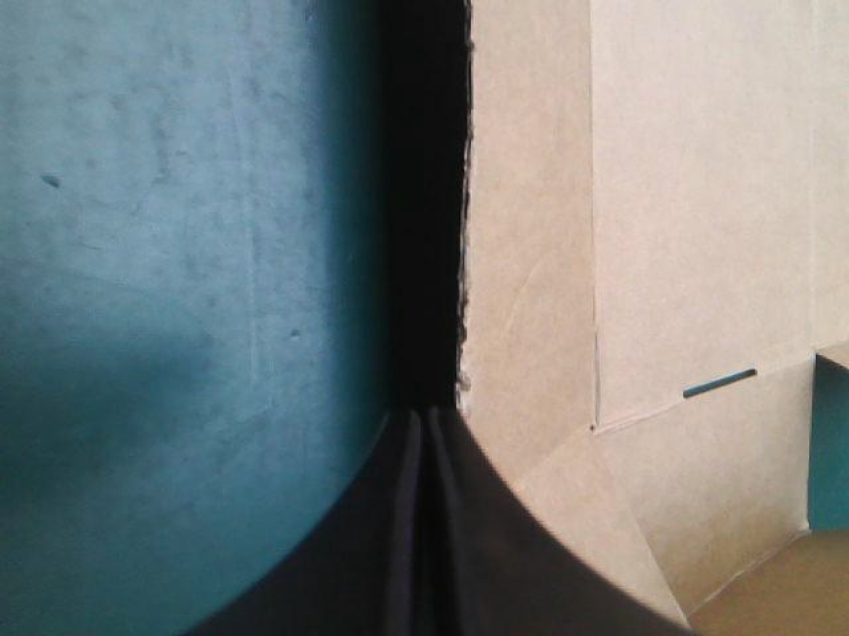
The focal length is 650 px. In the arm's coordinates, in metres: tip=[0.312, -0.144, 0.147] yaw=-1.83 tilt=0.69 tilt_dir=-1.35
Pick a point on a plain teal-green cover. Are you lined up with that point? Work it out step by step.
Plain teal-green cover: at (193, 367)
Going straight down, the gripper lands at: (264, 390)
Offset right in the image ~ -0.019 m
Offset up in the image ~ 0.008 m
Image right, in the arm's axes = (cos(yaw), sin(yaw)) = (cos(-1.83), sin(-1.83)) = (-0.256, -0.967)
Image up, in the arm's axes = (-sin(yaw), cos(yaw)) = (0.967, -0.256)
Move = offset right * image right + offset up * image up = -0.019 * (-0.256, -0.967) + 0.008 * (0.967, -0.256) = (0.013, 0.016) m
New position = tip + move = (0.312, -0.144) + (0.013, 0.016) = (0.325, -0.128) m
Distance to move = sqrt(0.013**2 + 0.016**2) = 0.021 m
Lined up (within 0.02 m)? 0.021 >= 0.02, so no
